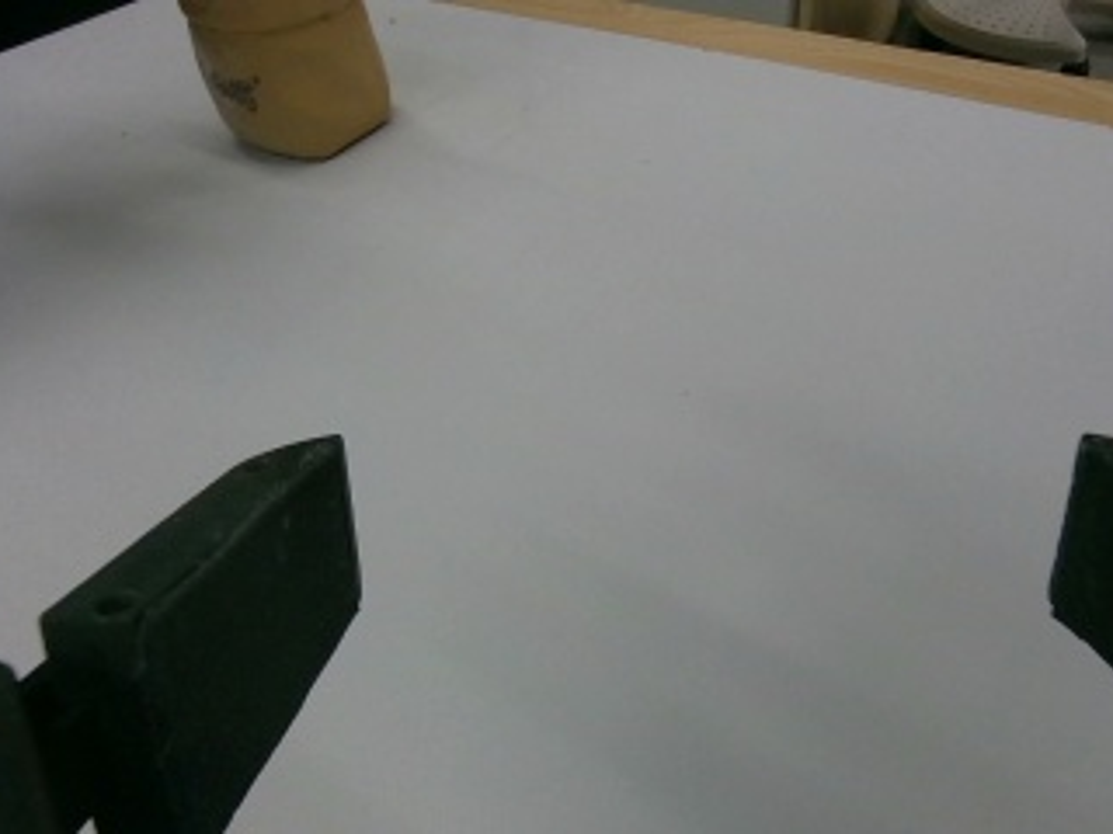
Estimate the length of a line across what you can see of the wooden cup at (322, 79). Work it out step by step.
Actual size ≈ 7.8 cm
Edges: (203, 79), (387, 79)
Size in the image = 387 - 203 = 184 px
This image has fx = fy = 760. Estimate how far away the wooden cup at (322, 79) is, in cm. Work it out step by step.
Distance = focal length × actual size / size in the image = 760 × 7.8 / 184 = 32.2 cm
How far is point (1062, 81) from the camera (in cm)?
39.6
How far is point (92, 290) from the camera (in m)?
0.29
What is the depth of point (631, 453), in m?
0.21
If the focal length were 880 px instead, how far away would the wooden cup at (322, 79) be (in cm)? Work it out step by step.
Distance = focal length × actual size / size in the image = 880 × 7.8 / 184 = 37.3 cm
